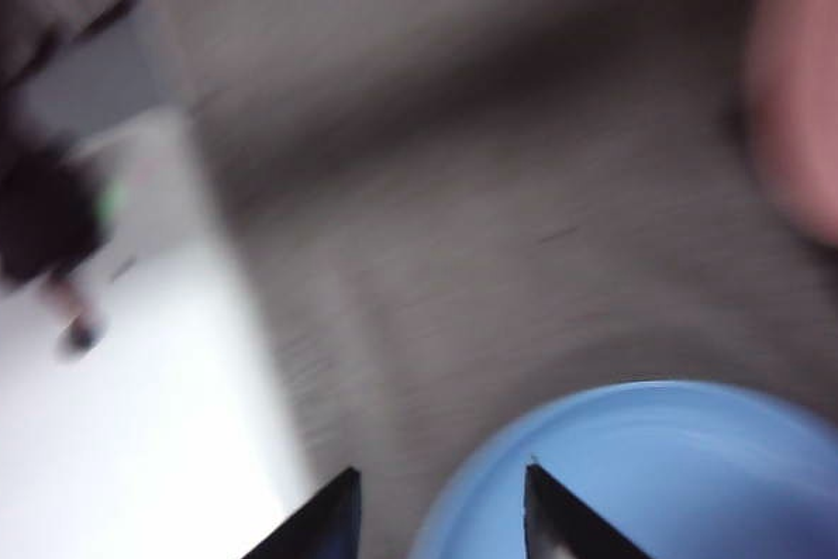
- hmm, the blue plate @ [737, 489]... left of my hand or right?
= right
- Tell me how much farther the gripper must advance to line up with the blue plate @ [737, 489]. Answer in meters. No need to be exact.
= 0.12
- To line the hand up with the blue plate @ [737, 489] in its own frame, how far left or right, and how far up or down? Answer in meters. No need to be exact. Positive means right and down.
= [0.12, 0.08]
